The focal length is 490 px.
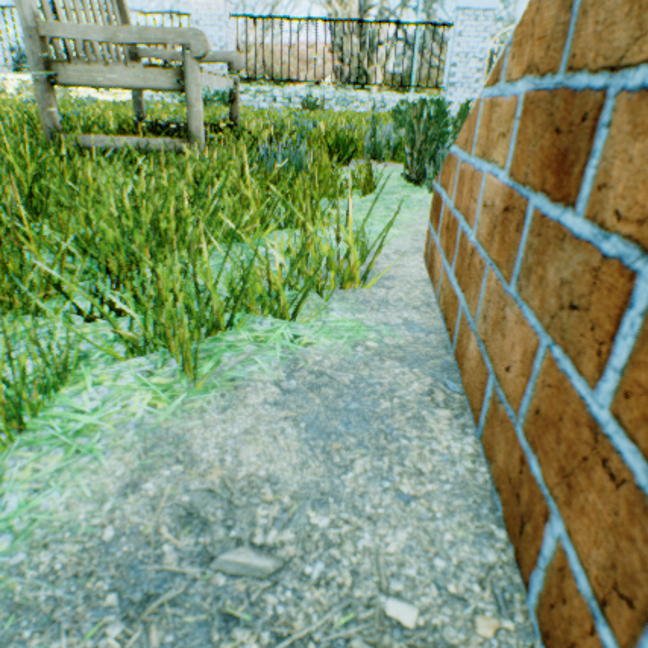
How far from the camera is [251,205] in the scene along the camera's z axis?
1674mm

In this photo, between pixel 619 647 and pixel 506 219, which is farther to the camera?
pixel 506 219

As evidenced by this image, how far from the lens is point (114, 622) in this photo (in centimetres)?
46

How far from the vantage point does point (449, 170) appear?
1176 millimetres

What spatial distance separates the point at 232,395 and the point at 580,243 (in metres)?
0.58

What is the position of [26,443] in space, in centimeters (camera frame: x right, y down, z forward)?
(-42, 17, 69)

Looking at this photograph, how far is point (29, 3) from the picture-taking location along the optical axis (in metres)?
2.48

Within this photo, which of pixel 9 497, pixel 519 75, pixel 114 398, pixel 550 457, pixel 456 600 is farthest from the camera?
pixel 114 398

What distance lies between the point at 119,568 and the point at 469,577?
1.24 ft

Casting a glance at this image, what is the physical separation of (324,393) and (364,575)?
358 millimetres

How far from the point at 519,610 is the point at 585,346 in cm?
29

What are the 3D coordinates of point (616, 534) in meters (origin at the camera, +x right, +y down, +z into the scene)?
(0.21, 0.15, 0.34)

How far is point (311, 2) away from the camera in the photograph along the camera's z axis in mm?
56691

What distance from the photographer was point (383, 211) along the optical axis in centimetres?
224

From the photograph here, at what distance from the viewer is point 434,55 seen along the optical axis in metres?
59.4

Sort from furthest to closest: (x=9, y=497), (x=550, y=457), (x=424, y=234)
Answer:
(x=424, y=234) > (x=9, y=497) > (x=550, y=457)

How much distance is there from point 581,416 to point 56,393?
2.52ft

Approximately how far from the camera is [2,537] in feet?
1.77

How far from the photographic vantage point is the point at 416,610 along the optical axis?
1.59 ft

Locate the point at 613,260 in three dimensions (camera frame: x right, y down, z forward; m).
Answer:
(0.22, -0.05, 0.38)

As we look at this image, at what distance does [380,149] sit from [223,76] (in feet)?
4.18

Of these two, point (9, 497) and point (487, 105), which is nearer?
point (9, 497)

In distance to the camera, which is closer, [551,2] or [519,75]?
[551,2]
